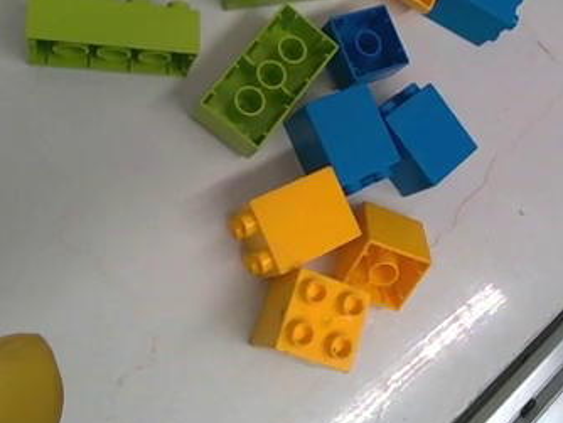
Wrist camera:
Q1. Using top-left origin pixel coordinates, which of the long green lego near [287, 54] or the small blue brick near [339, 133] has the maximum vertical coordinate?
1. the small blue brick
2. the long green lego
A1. 1

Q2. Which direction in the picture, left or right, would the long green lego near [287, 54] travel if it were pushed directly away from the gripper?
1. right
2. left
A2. 2

